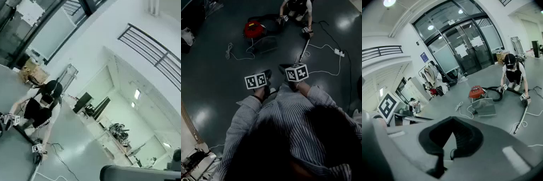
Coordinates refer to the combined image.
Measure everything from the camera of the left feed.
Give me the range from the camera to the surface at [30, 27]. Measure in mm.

2602mm

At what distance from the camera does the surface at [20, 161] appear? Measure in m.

0.826m

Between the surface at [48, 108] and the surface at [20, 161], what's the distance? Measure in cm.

64.2cm

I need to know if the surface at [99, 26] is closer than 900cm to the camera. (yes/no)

yes

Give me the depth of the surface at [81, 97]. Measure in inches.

222.1in

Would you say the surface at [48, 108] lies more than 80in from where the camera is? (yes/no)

no

